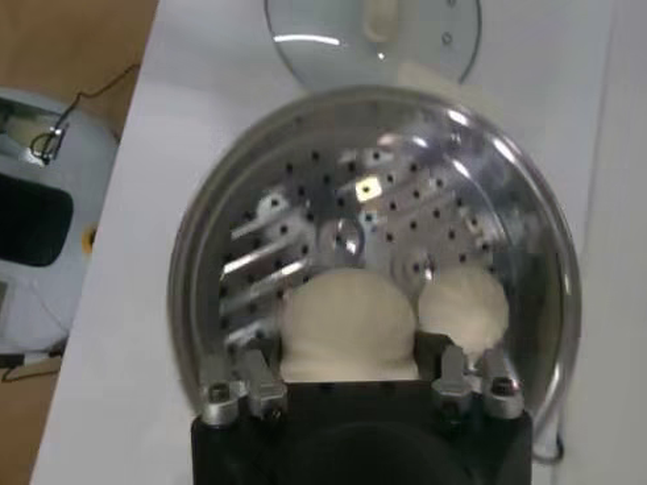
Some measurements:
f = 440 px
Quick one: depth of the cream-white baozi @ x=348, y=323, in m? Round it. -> Approximately 0.23 metres
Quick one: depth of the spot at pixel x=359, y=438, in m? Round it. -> Approximately 0.13 metres
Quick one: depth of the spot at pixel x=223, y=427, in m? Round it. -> Approximately 0.14 metres
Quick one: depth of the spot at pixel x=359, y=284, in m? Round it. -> Approximately 0.23 metres
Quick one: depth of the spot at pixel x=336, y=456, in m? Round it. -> Approximately 0.13 metres
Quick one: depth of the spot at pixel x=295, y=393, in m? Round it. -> Approximately 0.16 metres
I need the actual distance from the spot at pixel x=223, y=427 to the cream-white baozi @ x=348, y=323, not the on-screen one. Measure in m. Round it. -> Approximately 0.10 metres
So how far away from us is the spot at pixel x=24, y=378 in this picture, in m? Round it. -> Approximately 1.12 metres
